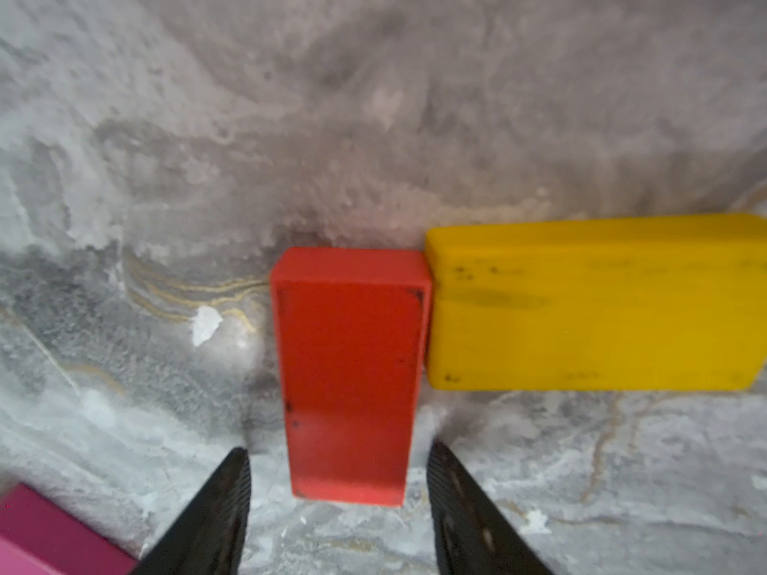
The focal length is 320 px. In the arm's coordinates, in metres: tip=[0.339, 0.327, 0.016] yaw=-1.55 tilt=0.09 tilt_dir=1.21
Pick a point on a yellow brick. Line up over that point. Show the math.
Yellow brick: pixel (597, 308)
Spot straight below the gripper: (344, 457)
Gap right in the image: about 0.044 m
Gap up in the image: about 0.060 m
Image right, in the arm's axes = (cos(yaw), sin(yaw)) = (cos(-1.55), sin(-1.55)) = (0.021, -1.000)
Image up, in the arm's axes = (-sin(yaw), cos(yaw)) = (1.000, 0.021)
Move = gap right * image right + gap up * image up = 0.044 * (0.021, -1.000) + 0.060 * (1.000, 0.021) = (0.061, -0.043) m
New position = tip + move = (0.339, 0.327) + (0.061, -0.043) = (0.400, 0.284) m
Distance to move = sqrt(0.061^2 + (-0.043)^2) = 0.075 m
Lined up before moving (within 0.02 m)? 0.075 >= 0.02, so no
